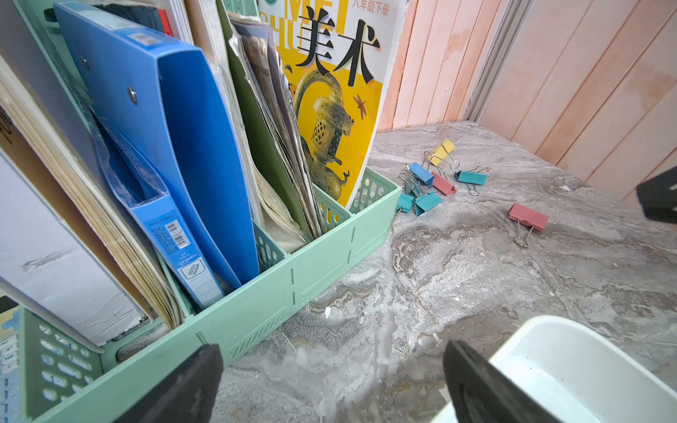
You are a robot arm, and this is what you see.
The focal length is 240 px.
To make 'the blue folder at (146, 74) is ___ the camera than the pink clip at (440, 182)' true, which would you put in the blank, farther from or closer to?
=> closer to
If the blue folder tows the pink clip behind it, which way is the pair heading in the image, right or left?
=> left
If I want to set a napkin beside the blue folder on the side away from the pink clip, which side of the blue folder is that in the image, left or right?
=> left
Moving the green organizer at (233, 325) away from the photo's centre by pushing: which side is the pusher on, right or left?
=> right
